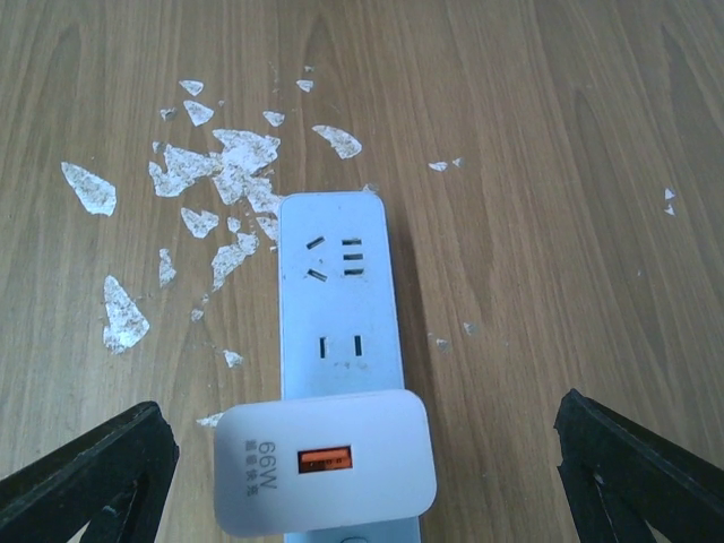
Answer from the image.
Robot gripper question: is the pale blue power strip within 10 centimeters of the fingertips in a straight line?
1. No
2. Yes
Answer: 2
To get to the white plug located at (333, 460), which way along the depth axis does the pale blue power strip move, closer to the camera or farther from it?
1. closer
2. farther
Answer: 1
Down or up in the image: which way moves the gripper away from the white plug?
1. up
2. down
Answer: 1
